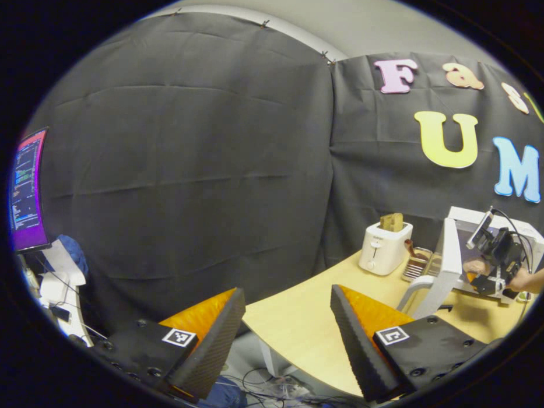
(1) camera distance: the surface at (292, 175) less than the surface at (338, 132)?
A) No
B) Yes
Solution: B
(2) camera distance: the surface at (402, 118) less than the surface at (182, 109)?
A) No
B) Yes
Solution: A
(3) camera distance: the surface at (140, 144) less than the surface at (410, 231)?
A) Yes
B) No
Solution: A
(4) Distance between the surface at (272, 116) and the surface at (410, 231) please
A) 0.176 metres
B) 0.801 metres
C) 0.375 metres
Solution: B
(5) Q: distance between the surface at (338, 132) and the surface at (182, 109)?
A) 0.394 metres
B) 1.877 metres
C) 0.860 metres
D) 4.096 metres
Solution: C
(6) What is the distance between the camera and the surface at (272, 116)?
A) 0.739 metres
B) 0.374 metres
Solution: A
